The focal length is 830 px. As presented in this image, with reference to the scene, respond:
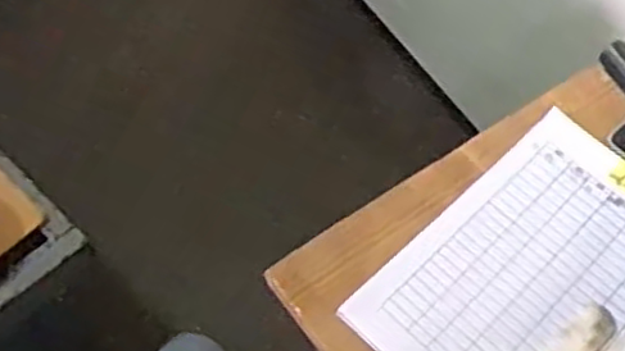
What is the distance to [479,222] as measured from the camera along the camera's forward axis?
0.74 meters

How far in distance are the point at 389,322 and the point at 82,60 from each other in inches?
33.57

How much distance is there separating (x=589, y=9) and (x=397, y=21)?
1.083 ft

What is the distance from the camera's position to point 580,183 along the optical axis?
0.76 metres

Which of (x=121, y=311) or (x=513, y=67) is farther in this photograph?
(x=513, y=67)

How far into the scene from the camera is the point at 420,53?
4.717 ft

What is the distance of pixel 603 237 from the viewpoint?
73.0cm

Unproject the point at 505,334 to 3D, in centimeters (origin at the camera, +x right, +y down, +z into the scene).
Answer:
(16.3, 13.5, 68.5)

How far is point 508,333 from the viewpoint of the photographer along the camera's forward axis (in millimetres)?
685

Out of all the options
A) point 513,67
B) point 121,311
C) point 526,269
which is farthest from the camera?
point 513,67

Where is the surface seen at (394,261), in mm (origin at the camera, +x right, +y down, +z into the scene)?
(72, 76, 715)

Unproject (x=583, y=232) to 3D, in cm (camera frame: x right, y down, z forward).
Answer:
(24.3, 5.2, 73.3)

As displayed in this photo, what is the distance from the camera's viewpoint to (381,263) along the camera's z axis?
0.73 meters

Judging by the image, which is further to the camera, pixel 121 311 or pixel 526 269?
pixel 121 311

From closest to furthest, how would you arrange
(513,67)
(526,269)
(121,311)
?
(526,269) < (121,311) < (513,67)

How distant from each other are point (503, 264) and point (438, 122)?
31.22 inches

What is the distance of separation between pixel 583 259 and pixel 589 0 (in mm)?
654

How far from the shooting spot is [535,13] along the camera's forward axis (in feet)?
4.29

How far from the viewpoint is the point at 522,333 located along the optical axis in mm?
684

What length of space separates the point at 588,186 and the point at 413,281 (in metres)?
0.19

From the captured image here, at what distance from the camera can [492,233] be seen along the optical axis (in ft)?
2.40

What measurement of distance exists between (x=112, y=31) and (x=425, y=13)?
514 mm

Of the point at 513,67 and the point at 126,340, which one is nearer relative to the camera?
the point at 126,340
